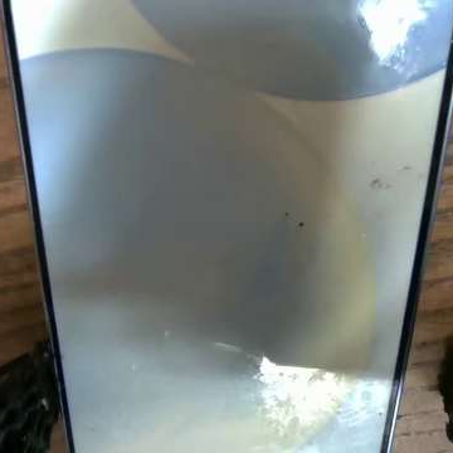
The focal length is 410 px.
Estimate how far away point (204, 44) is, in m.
0.069
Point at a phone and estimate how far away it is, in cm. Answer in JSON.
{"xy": [234, 121], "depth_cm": 7.3}
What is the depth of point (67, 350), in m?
0.088
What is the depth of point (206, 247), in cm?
8.0
